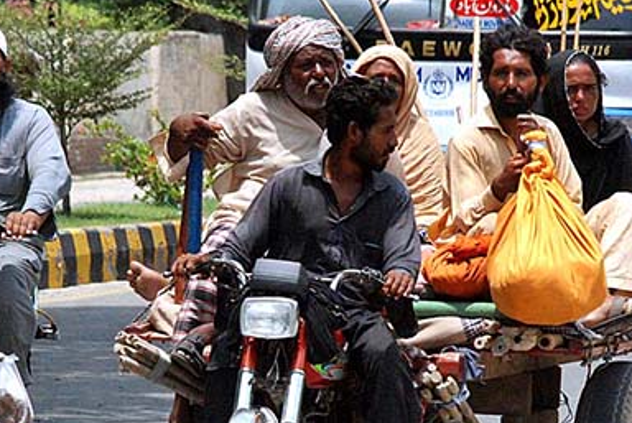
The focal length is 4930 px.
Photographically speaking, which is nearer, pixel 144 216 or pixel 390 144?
pixel 390 144

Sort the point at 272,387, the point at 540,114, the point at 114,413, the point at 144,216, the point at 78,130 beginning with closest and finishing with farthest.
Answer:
the point at 272,387, the point at 540,114, the point at 114,413, the point at 144,216, the point at 78,130

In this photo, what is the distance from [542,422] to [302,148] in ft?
3.70

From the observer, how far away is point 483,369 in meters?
14.3

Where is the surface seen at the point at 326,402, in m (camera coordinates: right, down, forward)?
(0.03, 0.54, 13.86)

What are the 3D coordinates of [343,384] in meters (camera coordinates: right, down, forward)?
(0.08, 0.48, 13.82)

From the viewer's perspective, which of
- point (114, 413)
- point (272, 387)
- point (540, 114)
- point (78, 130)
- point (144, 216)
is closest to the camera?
point (272, 387)

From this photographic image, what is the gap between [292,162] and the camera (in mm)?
15191

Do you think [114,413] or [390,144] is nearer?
[390,144]

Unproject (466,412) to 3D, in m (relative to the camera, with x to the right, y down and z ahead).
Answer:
(0.44, 0.58, 14.24)

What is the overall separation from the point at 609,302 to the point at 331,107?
123 centimetres

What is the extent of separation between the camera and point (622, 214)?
15087 mm

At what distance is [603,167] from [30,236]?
7.16 ft

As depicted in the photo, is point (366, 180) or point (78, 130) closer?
point (366, 180)

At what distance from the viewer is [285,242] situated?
46.0 feet

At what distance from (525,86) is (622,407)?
1.06 metres

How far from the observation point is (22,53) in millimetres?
46242

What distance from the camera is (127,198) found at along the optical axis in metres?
53.7

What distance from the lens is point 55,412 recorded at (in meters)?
23.8

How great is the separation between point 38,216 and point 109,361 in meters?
10.7

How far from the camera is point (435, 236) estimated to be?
15133 mm

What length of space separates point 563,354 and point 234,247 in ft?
3.82

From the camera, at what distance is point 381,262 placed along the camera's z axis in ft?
45.9
